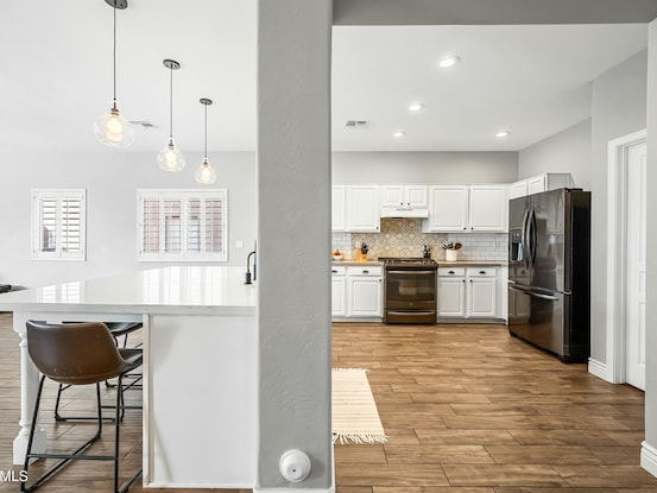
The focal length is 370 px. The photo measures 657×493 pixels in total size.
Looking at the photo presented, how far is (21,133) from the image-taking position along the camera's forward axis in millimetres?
5084

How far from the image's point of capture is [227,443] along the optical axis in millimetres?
1789

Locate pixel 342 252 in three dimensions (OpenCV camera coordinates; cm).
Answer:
(23, 10, 606)

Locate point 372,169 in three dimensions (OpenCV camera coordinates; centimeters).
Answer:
(70, -124, 597)

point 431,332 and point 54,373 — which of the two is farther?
point 431,332

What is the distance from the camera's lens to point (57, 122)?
4632 millimetres

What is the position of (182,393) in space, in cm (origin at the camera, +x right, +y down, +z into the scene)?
(-71, 71, 178)

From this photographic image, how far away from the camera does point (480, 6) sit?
1.78 meters

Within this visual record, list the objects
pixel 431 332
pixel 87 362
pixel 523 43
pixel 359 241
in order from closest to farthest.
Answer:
pixel 87 362 → pixel 523 43 → pixel 431 332 → pixel 359 241

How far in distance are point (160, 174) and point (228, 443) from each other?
211 inches

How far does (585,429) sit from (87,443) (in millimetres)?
3041

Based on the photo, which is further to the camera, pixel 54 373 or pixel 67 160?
pixel 67 160

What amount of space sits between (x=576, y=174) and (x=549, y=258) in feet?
4.43

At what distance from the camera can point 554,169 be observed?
4.98 metres

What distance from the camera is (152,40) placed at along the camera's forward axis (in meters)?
2.73

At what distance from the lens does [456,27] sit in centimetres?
262

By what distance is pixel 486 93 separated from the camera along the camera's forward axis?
371 cm

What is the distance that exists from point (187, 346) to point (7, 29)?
2.70m

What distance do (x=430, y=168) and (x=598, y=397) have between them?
12.9 feet

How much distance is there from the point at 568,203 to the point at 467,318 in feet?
7.97

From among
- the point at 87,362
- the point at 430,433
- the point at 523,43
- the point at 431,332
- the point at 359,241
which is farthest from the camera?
the point at 359,241

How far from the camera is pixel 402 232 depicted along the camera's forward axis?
6.05 meters

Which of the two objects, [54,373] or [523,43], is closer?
[54,373]
